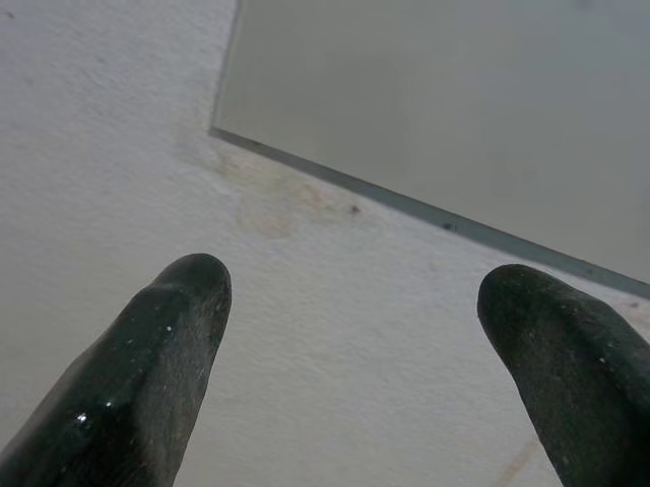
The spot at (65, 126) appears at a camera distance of 24 centimetres.
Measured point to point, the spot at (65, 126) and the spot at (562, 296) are 27 centimetres apart.
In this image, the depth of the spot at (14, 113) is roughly 24 centimetres.
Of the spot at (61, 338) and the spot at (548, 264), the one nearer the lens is the spot at (548, 264).
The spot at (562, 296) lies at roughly 8 centimetres from the camera.
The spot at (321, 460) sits 33 centimetres from the camera.
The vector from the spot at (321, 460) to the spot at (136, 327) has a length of 31 centimetres.
